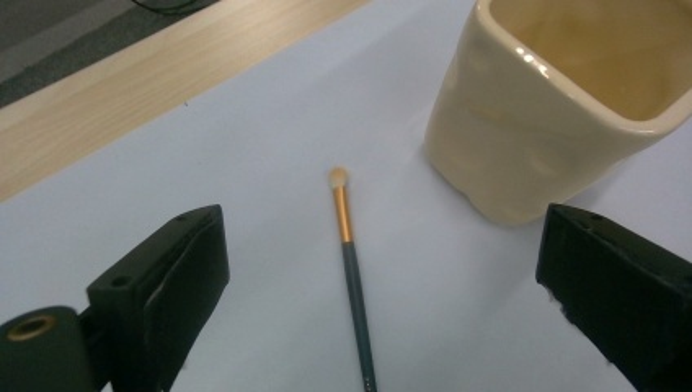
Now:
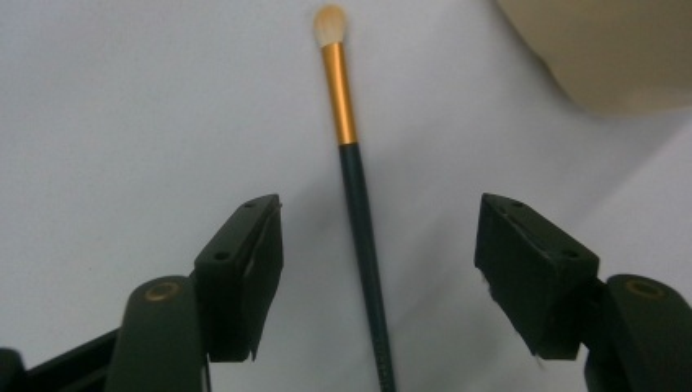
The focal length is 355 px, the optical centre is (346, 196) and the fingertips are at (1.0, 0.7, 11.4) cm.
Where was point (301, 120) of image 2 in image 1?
[318, 229]
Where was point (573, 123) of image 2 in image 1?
[492, 232]
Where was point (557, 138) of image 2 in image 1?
[483, 240]
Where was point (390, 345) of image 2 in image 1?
[376, 376]
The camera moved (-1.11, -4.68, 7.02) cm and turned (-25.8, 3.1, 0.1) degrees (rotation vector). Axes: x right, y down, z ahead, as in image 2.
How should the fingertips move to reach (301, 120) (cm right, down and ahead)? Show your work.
Match in image 1: (318, 229)
Lens distortion: small
With the camera's turn undone = (318, 229) rotated by (25.8, -3.1, -0.1) degrees = (296, 63)
Disparity in y = 63 - 120 = -57 px
Pixels from centre = 63 - 196 = -133 px
Depth = (focal length · move down - pixels from centre · move ahead) / disparity = (355 · (-4.68) - (-133) · 7.02) / (-57) = (-1661.4 - (-933.66)) / (-57) = -727.74 / (-57) = 12.8 cm
Right of the camera = (x - centre x) · depth / focal length = (301 - 346) · 12.8 / 355 = -1.6 cm
Down from the camera = (y - centre y) · depth / focal length = (120 - 196) · 12.8 / 355 = -2.7 cm
Offset = (right, down, depth) - fingertips = (-1.6, -2.7, 12.8) - (1.0, 0.7, 11.4) = (-2.6, -3.4, 1.4) cm
If I closed now, would that point be between the fingertips? no
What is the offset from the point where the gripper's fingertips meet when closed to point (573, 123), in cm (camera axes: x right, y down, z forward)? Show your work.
Match in image 1: (492, 232)
Lens distortion: small
With the camera's turn undone = (492, 232) rotated by (25.8, -3.1, -0.1) degrees = (477, 67)
Disparity in x = 477 - 573 = -96 px
Pixels from centre = 477 - 346 = 131 px
Depth = (focal length · move right - pixels from centre · move ahead) / disparity = (355 · (-1.11) - 131 · 7.02) / (-96) = (-394.05 - 919.62) / (-96) = -1313.67 / (-96) = 13.7 cm
Right of the camera = (x - centre x) · depth / focal length = (573 - 346) · 13.7 / 355 = 8.8 cm
Down from the camera = (y - centre y) · depth / focal length = (123 - 196) · 13.7 / 355 = -2.8 cm
Offset = (right, down, depth) - fingertips = (8.8, -2.8, 13.7) - (1.0, 0.7, 11.4) = (7.8, -3.5, 2.3) cm
If I closed now, would that point be between the fingertips? no
